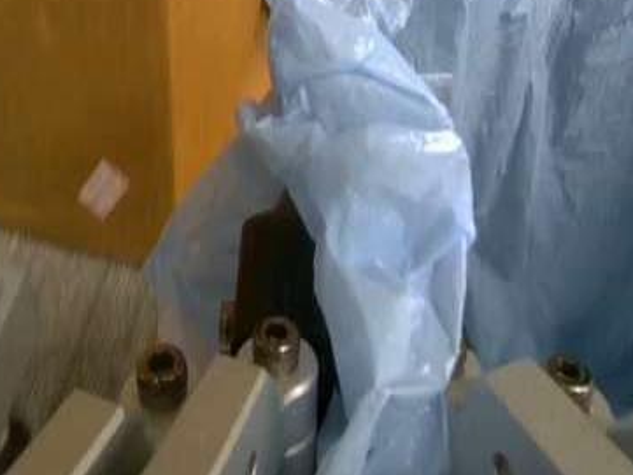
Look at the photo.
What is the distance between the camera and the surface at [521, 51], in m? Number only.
0.164
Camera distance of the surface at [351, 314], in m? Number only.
0.094
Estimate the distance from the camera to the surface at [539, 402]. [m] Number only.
0.083
